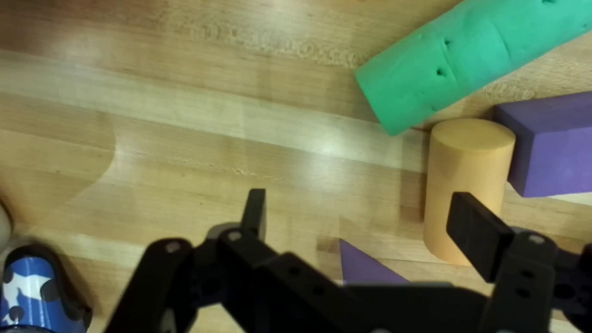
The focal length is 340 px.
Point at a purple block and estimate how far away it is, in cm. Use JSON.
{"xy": [561, 155], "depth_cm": 15.1}
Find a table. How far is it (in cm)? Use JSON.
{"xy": [184, 152], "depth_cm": 21.0}
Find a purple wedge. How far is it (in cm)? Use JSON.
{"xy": [364, 268], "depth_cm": 22.5}
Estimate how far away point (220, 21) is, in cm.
17.0
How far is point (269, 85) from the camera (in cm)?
18.5
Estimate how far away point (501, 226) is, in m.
0.126
